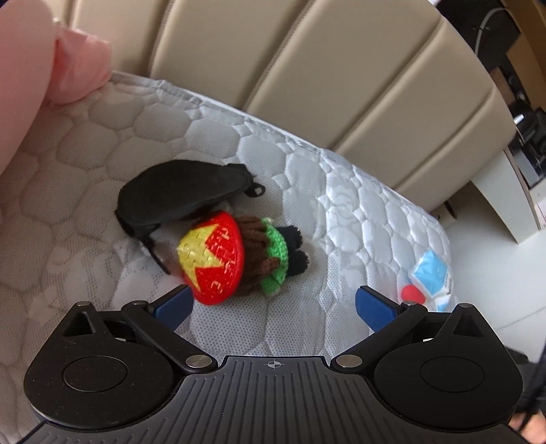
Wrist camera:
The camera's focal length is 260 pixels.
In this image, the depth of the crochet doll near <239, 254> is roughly 0.173 metres.
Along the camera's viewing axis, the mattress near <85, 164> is 0.199 metres out.
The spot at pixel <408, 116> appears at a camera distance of 0.369 metres.
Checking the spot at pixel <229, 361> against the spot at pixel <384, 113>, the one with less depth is the spot at pixel <229, 361>.
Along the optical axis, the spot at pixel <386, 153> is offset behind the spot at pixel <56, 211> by 0.274 metres.
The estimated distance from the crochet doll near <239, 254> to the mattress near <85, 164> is 0.187 metres.
